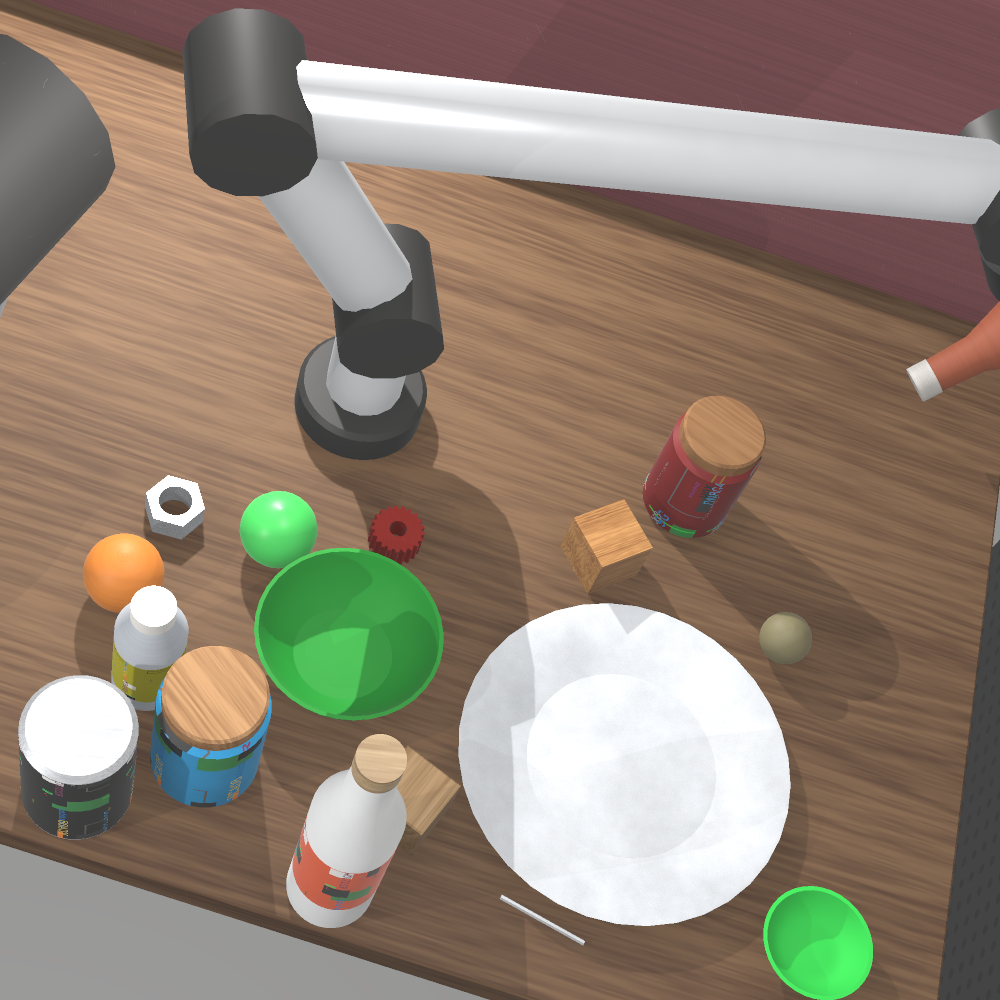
**Say the depth of the can seen at (77, 756). In metres, please. Leave out the unit.**
1.13

**What depth does the camera see the nut seen at (178, 493) at? In metres, please. Leave out the unit.**
1.35

**Q: distance between the nut seen at (178, 493) and the spot at pixel (654, 502)? In metres, please. Leave out the unit.**
0.37

**Estimate how far from the lens the ball seen at (121, 570) is. In metres, please. Leave out the unit.**
1.26

**Could you estimate how far the jar seen at (704, 466) is from the camera? In metres, please. Leave out the unit.**
1.35

**What's the range from the camera to the spot at pixel (636, 759)? In metres, please. Leave out the unit.**
1.33

**Can you tell how far the spot at pixel (608, 561) is from the camera? In metres, please. Leave out the unit.**
1.36

**How far away does the spot at pixel (145, 47) sit from the point where this was shot? In metres, please. Leave out the unit.**
1.57

